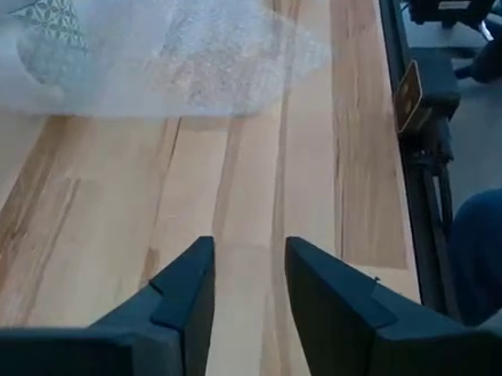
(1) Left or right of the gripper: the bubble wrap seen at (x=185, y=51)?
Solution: left
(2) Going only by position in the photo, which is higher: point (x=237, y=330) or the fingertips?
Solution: the fingertips
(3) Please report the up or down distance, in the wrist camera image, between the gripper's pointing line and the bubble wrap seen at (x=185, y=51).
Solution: up by 63 mm
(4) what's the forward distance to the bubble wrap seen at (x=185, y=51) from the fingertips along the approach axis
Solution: 320 mm
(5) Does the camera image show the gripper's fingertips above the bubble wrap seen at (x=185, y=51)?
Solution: no
